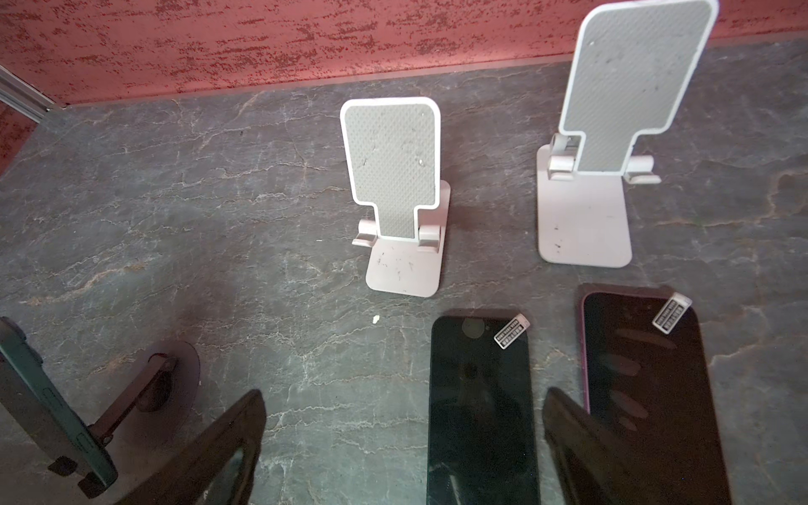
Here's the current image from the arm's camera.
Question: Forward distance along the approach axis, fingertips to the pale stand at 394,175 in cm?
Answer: Counting only the direction the gripper points, the pale stand is ahead of the jaw tips by 14 cm.

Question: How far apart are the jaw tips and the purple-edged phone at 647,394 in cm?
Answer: Distance from the claw tips to the purple-edged phone at 647,394 is estimated at 19 cm.

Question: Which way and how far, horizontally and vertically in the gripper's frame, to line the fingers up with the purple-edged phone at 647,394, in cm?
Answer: In the tool frame, pointing the fingers straight at the purple-edged phone at 647,394 calls for a shift of 16 cm to the right and 8 cm down.

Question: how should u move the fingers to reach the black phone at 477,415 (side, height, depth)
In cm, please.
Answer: From the current fingertip position, the black phone at 477,415 is reached by moving 6 cm to the right, 10 cm down and 7 cm forward.

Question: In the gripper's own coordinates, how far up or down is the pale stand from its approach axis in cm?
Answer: In the tool frame, the up-or-down offset from the tool line to the pale stand is 4 cm up.

